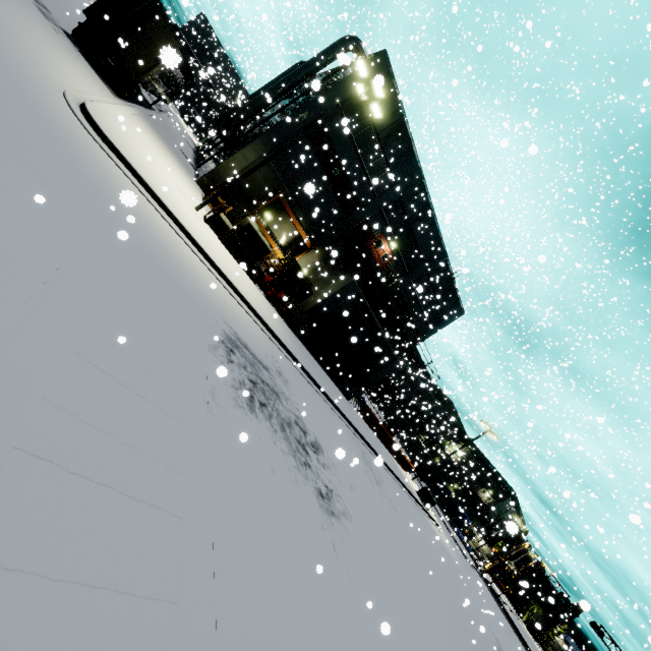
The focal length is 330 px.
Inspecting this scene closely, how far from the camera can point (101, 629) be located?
241 centimetres

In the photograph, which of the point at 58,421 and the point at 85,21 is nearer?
the point at 58,421

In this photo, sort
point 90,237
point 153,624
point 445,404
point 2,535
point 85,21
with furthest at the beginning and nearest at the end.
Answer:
1. point 445,404
2. point 85,21
3. point 90,237
4. point 153,624
5. point 2,535

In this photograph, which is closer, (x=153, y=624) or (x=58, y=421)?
(x=153, y=624)

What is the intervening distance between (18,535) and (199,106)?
89.4 m

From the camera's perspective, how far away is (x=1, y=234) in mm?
3852

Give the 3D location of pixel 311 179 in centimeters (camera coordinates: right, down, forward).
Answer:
(-100, -1064, 2373)

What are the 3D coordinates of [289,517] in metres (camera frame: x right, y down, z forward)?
(-0.68, 3.59, 6.09)

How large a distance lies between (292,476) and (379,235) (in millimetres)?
23842

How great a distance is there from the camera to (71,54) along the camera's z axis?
12680 mm

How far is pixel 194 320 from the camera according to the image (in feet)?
25.1

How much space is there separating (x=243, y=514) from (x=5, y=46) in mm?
11223

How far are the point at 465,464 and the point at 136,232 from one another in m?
89.4

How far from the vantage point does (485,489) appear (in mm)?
74188

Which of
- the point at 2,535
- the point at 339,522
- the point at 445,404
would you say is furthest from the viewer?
the point at 445,404

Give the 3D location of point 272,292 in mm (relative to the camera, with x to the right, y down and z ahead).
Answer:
(-3002, -1858, 18297)

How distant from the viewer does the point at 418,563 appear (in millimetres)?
14055

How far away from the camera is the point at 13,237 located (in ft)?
13.1

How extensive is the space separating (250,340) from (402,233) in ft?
70.4

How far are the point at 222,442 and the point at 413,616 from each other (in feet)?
27.2

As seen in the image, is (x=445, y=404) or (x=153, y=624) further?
(x=445, y=404)

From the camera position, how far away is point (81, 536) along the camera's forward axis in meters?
2.68

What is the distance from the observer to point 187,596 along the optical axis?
3.21 m
